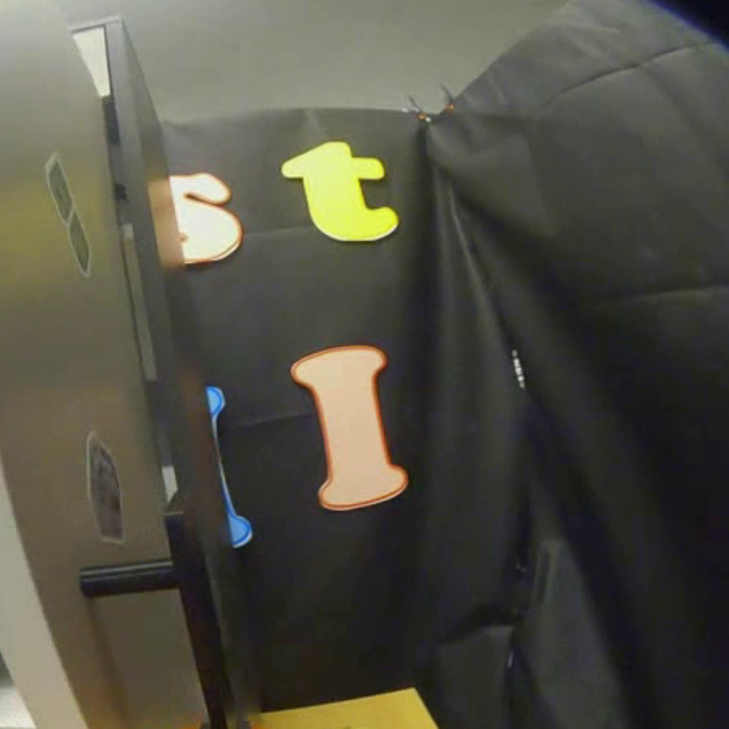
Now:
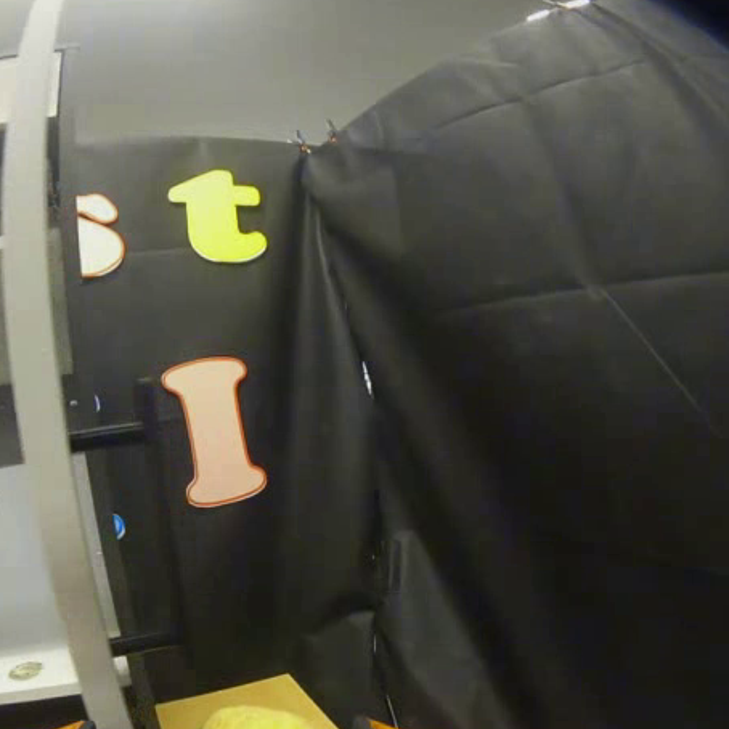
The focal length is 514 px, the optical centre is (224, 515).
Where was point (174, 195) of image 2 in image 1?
[288, 170]
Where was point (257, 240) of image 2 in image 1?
[387, 216]
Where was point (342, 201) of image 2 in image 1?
[475, 173]
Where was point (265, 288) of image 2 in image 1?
[401, 269]
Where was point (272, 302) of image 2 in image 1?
[410, 285]
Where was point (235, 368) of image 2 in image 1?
[372, 358]
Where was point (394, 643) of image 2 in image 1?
[529, 660]
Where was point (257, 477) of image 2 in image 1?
[397, 478]
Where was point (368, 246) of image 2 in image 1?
[510, 222]
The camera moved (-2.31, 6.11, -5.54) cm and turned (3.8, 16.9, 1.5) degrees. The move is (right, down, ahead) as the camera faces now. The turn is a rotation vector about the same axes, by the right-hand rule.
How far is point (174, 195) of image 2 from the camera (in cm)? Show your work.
Match in image 1: (288, 170)
Lens distortion: too large to triangulate
Estimated depth ≈ 81.1 cm
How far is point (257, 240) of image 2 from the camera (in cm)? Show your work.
Match in image 1: (387, 216)
Lens distortion: too large to triangulate
Estimated depth ≈ 87.7 cm
